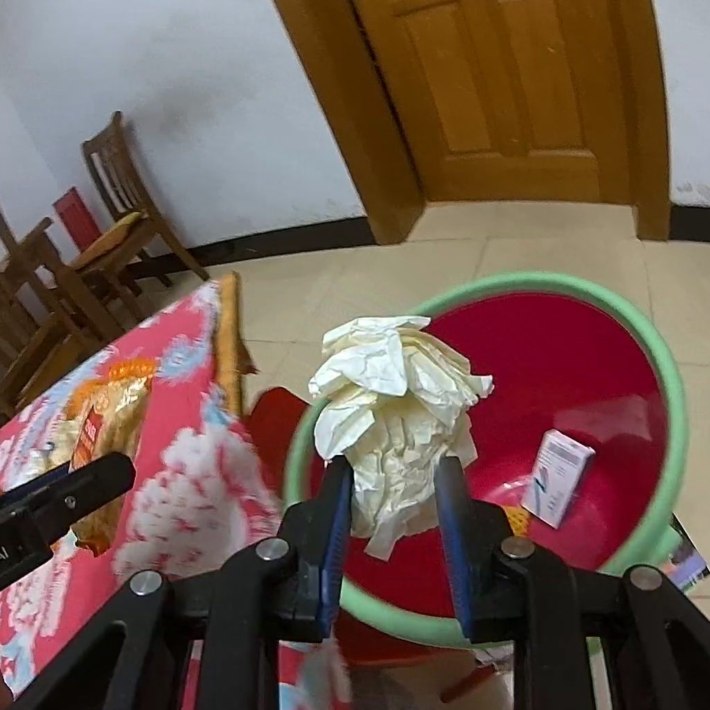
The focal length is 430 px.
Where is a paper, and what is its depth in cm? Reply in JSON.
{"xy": [400, 393], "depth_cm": 11.0}
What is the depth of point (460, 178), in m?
1.440
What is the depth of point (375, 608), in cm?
18.2
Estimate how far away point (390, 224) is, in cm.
142.4
